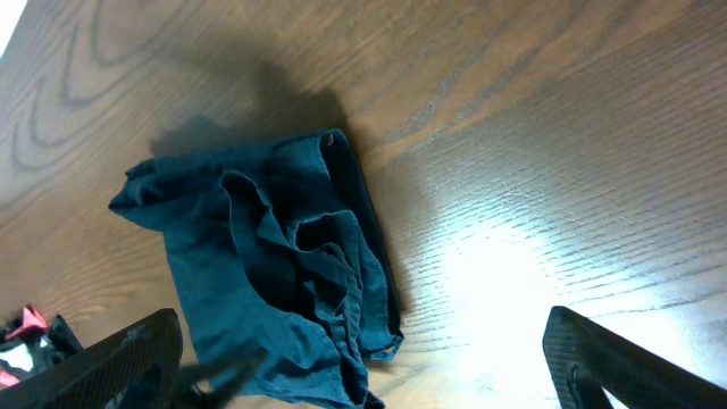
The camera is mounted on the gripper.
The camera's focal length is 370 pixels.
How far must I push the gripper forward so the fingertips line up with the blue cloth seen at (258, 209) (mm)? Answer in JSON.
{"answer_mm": 177}

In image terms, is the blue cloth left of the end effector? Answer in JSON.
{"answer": true}

